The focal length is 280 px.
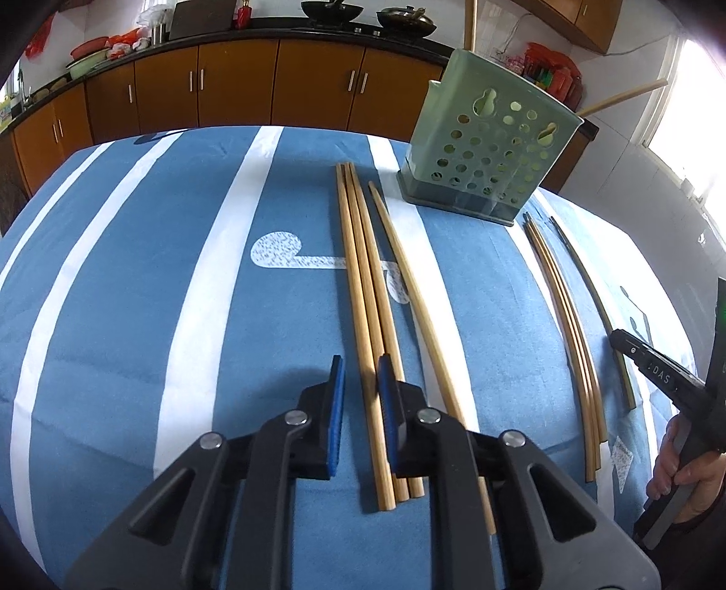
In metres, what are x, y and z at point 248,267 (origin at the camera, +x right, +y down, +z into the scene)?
(-0.069, -0.017, 0.159)

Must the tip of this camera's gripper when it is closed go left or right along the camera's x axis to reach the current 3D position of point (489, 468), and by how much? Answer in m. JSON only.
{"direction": "right", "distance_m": 0.037}

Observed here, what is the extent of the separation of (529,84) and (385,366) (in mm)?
223

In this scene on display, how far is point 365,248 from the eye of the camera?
18.5 cm

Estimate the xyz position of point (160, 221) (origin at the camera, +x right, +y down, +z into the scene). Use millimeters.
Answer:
(-152, -56, 166)

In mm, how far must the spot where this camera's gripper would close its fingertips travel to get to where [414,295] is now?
61

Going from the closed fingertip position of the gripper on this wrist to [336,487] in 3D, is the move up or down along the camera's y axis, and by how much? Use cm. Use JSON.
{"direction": "down", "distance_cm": 4.8}

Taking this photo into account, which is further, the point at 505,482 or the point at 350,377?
the point at 350,377

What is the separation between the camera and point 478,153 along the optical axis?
0.646 feet

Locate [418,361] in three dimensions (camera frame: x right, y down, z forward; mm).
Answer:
(31, 35, 147)

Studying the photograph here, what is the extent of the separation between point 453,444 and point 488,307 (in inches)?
5.48

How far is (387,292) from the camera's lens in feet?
0.563

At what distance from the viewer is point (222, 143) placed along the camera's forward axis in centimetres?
24.8

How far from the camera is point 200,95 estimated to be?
0.903 metres

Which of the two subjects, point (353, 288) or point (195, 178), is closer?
point (353, 288)

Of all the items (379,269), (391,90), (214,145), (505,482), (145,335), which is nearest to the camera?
(505,482)

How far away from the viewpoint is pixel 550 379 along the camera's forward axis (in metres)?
0.157

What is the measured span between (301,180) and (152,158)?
0.607 feet

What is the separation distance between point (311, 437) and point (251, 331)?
8.1 cm

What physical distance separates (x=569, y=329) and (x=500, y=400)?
0.355 ft

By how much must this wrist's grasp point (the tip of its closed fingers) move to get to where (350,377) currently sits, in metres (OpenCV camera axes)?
(-0.006, 0.005, 0.003)

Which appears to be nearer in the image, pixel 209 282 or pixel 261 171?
pixel 209 282

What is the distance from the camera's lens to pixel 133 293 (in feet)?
0.421

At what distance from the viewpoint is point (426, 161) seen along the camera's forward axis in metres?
0.208

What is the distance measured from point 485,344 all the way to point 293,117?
137.4 cm

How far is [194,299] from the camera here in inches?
5.42

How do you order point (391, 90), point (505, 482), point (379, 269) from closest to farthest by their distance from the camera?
point (505, 482) → point (379, 269) → point (391, 90)
